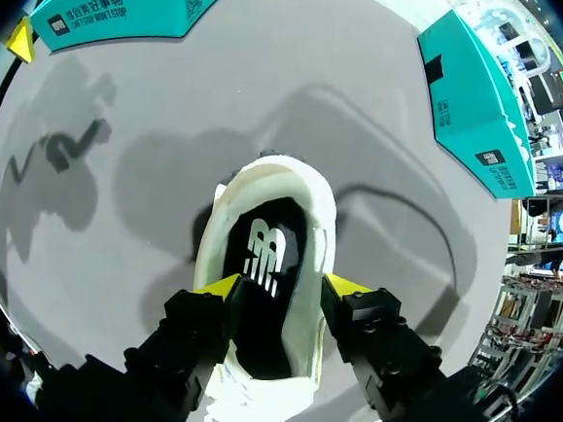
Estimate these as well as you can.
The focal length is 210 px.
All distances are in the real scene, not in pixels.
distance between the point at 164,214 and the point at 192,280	7 centimeters.
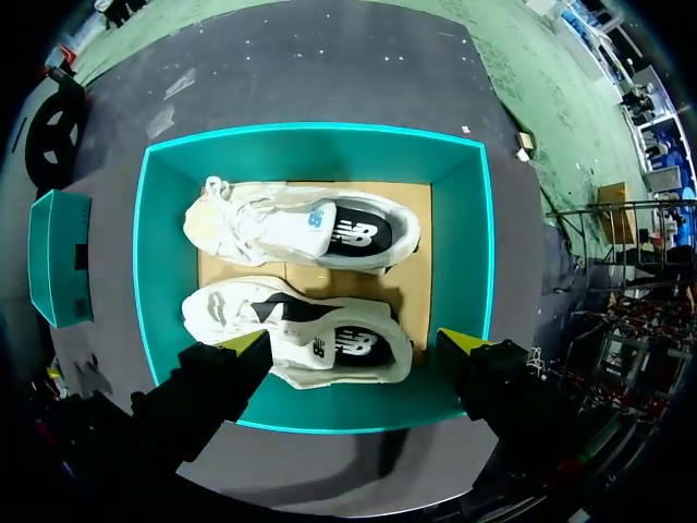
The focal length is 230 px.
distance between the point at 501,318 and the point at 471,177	28 centimeters.
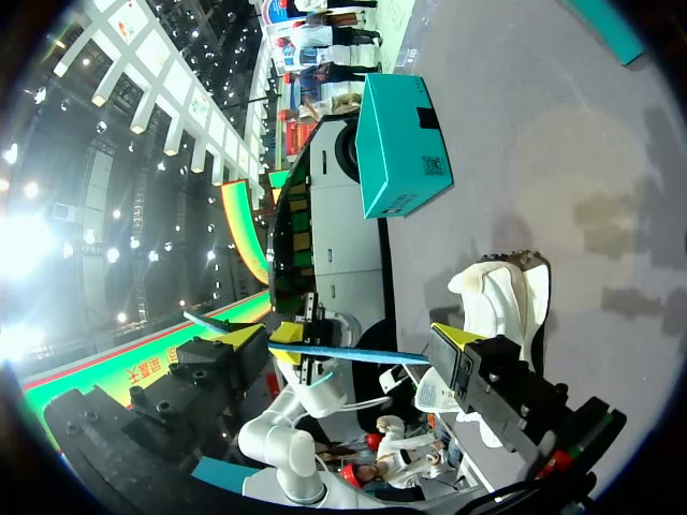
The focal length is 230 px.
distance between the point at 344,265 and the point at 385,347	119 centimeters.
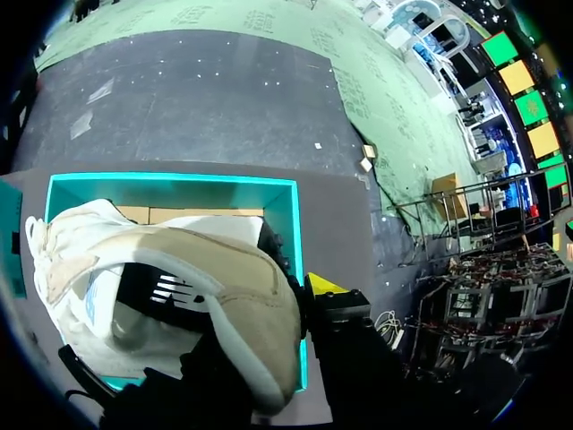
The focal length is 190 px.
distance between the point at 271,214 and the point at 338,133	148 centimeters.
